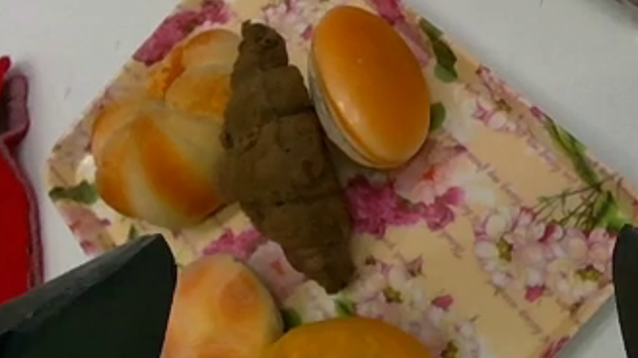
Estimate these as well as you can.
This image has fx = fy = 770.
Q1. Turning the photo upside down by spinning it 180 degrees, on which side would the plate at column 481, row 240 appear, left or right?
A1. left

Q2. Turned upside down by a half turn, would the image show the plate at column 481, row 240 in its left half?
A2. yes

